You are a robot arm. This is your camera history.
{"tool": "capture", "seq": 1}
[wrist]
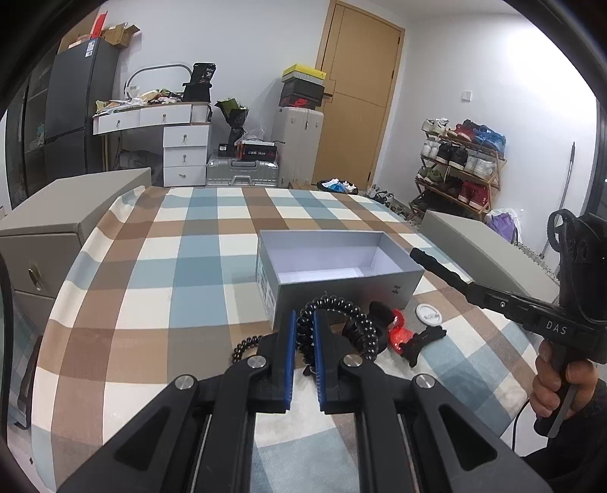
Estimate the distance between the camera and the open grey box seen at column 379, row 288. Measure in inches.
Depth: 9.3 inches.
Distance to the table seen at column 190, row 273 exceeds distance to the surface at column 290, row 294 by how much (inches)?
The gap is 2.8 inches.
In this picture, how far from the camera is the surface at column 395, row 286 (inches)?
It's roughly 9.6 inches from the lens.
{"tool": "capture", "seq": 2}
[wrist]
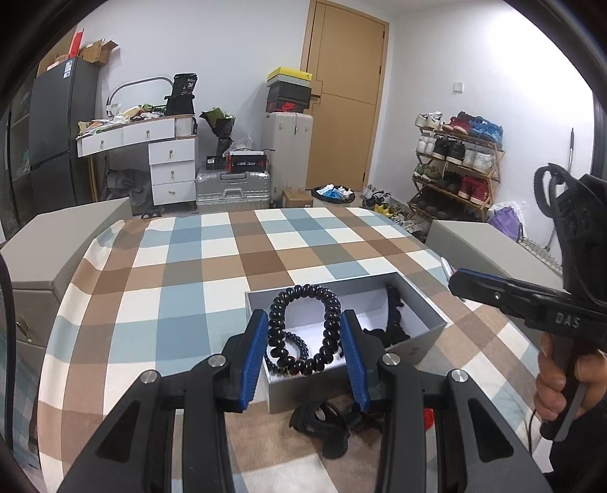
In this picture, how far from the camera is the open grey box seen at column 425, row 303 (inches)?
8.9 inches or so.
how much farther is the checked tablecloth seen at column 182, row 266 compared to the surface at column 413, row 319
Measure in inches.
3.5 inches, approximately.
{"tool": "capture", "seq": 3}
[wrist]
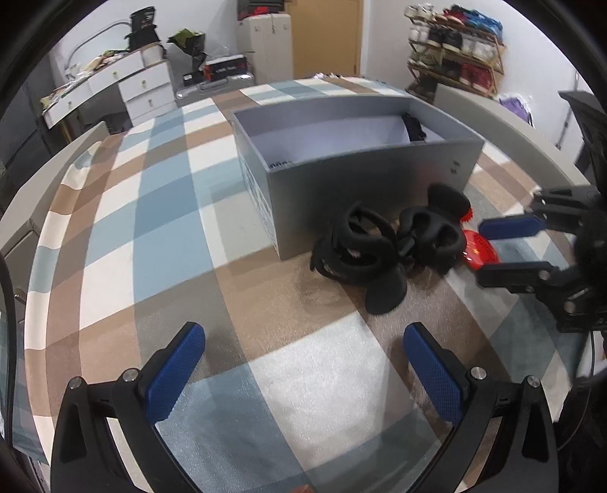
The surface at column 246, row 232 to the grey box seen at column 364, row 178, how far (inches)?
Estimated: 3.4 inches.
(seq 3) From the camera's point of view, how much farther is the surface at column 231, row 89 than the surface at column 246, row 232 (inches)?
It's 34.2 inches farther away.
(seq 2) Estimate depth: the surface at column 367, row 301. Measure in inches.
11.0 inches or so.
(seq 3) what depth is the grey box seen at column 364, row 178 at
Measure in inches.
4.5 inches.
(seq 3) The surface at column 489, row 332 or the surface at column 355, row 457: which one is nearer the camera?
Pretty sure it's the surface at column 355, row 457.
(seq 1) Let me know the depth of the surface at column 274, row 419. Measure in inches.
Its depth is about 5.8 inches.
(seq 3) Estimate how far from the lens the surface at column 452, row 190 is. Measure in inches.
Roughly 4.5 inches from the viewpoint.
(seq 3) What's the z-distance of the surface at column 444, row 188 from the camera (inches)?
Somewhere near 4.7 inches.
